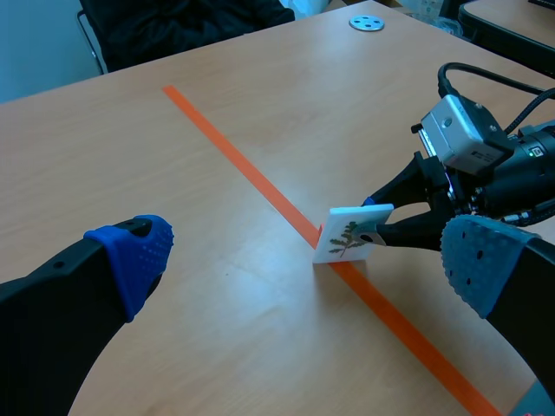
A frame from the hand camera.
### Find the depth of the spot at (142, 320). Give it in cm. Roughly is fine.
30 cm.

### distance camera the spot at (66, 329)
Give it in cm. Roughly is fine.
7 cm.

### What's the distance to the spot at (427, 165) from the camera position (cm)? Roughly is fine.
28 cm.

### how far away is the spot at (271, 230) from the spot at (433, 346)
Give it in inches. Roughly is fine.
7 in.

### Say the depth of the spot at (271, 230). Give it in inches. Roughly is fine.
14 in.

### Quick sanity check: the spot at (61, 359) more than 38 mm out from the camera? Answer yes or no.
Yes.

